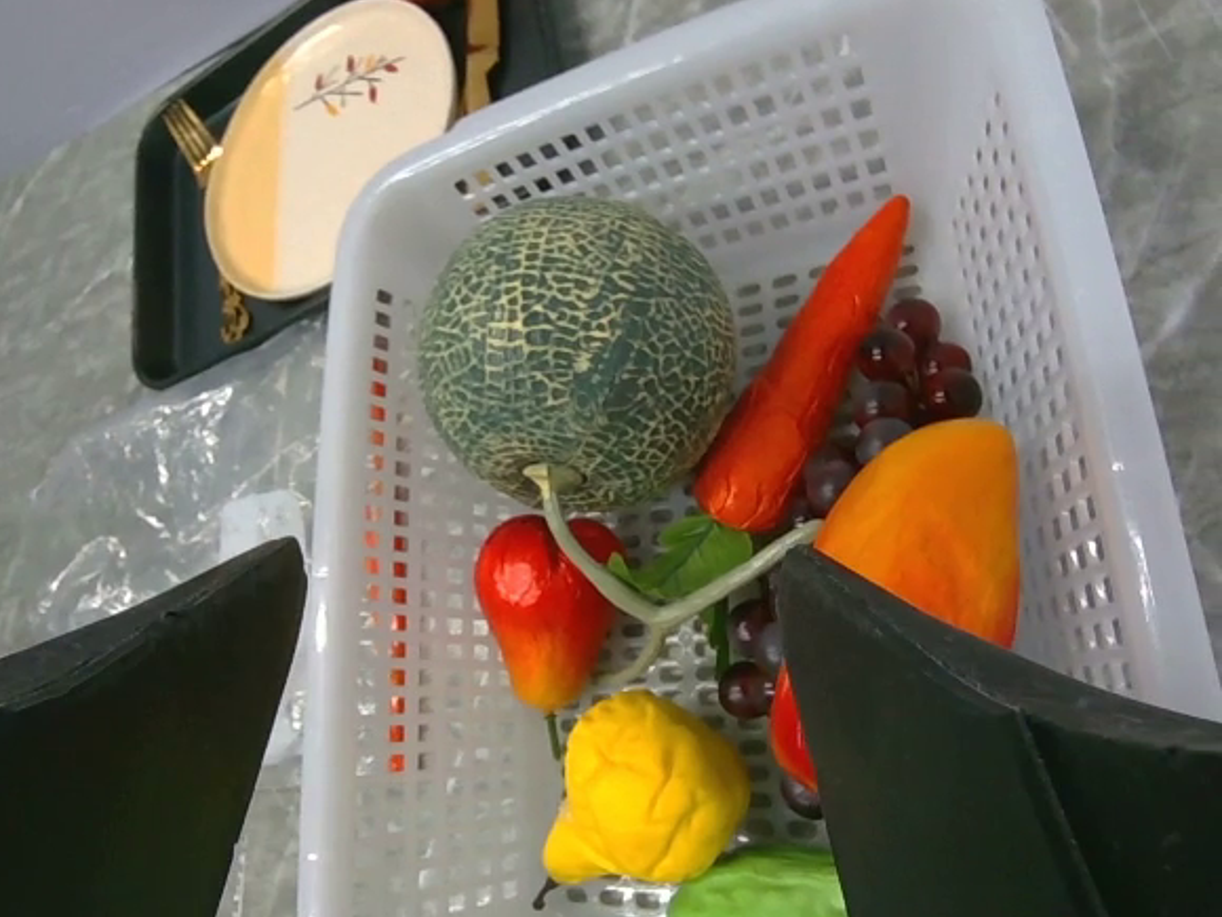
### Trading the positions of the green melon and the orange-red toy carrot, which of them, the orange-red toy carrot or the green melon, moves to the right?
the green melon

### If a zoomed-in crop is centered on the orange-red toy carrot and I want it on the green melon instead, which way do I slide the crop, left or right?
left

